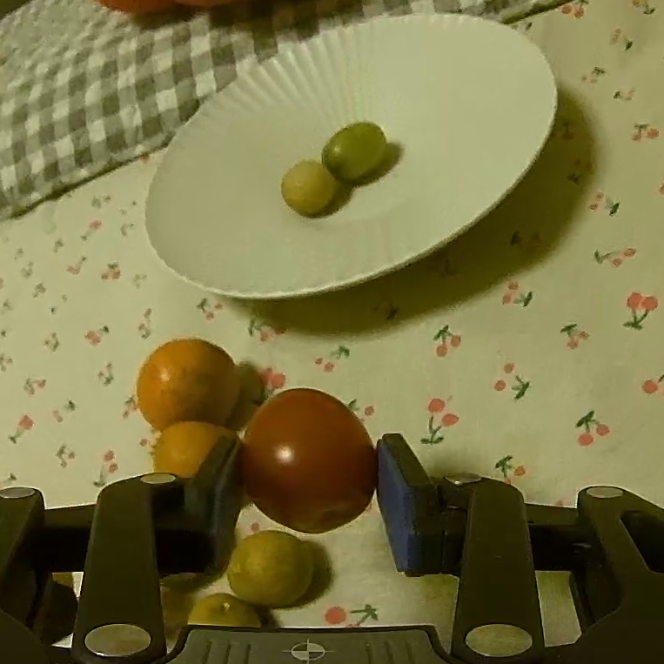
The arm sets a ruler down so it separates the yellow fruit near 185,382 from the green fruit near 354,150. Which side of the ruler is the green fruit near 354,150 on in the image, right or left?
right
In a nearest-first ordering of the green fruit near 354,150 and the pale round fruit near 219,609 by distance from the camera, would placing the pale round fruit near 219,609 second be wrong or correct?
wrong
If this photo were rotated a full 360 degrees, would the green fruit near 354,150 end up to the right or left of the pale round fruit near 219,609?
right
